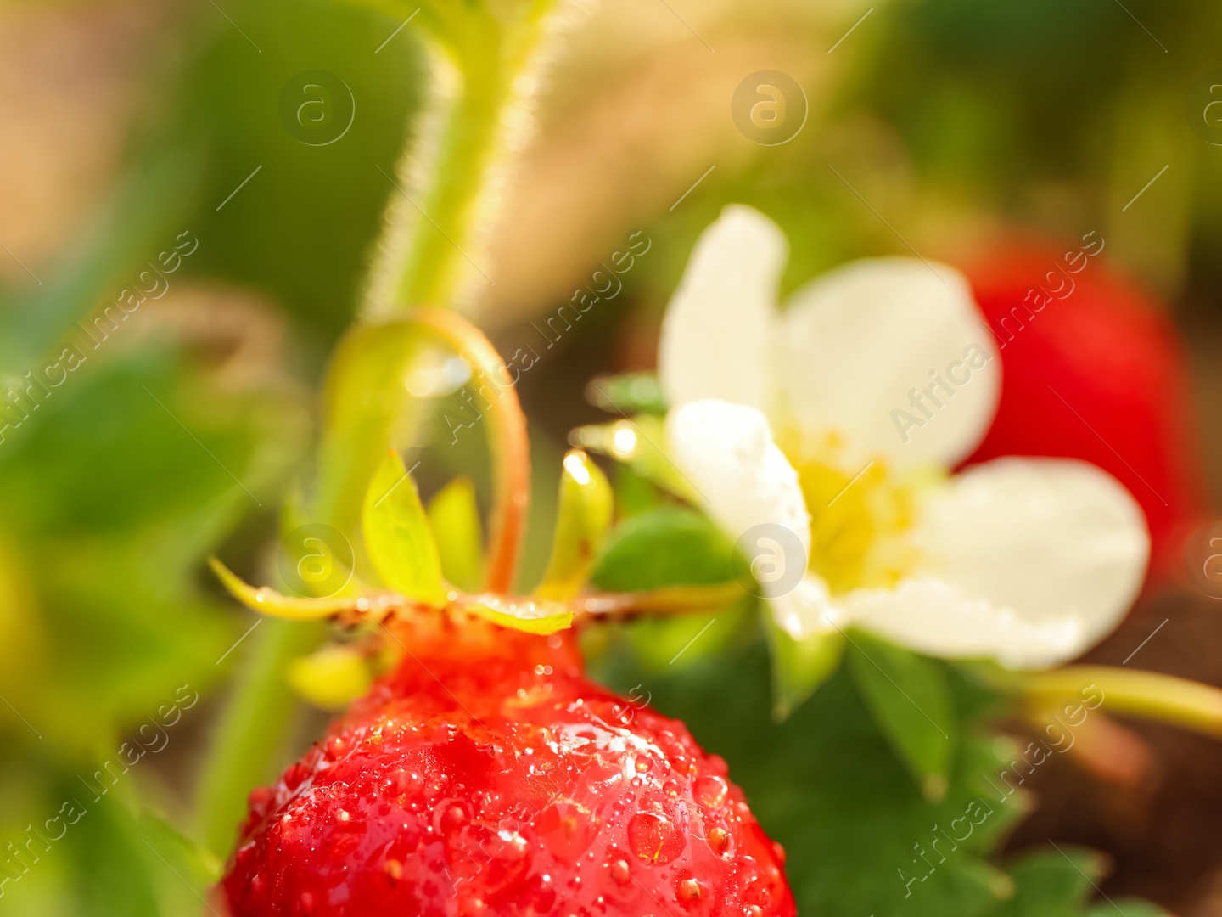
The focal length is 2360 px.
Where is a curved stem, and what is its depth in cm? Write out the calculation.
Pixel: (498, 436)
Endpoints: (459, 314), (508, 591)
Size in the image = √((508 − 459)² + (591 − 314)²) = 281 px
Real size ≈ 1.2 cm
Distance = focal length × real size ÷ size in the image = 2360 × 1.2 ÷ 281 = 10.1 cm
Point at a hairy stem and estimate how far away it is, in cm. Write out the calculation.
Pixel: (380, 373)
Endpoints: (209, 844), (508, 30)
Size in the image = √((508 − 209)² + (844 − 30)²) = 867 px
Real size ≈ 4.3 cm
Distance = focal length × real size ÷ size in the image = 2360 × 4.3 ÷ 867 = 11.7 cm
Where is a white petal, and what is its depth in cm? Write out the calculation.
Pixel: (1017, 566)
Endpoints: (854, 623), (1143, 521)
Size in the image = √((1143 − 854)² + (623 − 521)²) = 306 px
Real size ≈ 1.5 cm
Distance = focal length × real size ÷ size in the image = 2360 × 1.5 ÷ 306 = 11.6 cm
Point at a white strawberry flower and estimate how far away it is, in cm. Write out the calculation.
Pixel: (881, 460)
Endpoints: (681, 281), (1092, 640)
Size in the image = √((1092 − 681)² + (640 − 281)²) = 546 px
Real size ≈ 2.7 cm
Distance = focal length × real size ÷ size in the image = 2360 × 2.7 ÷ 546 = 11.7 cm
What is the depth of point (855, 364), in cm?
12.0
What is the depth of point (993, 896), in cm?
10.9
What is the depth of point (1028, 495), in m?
0.12
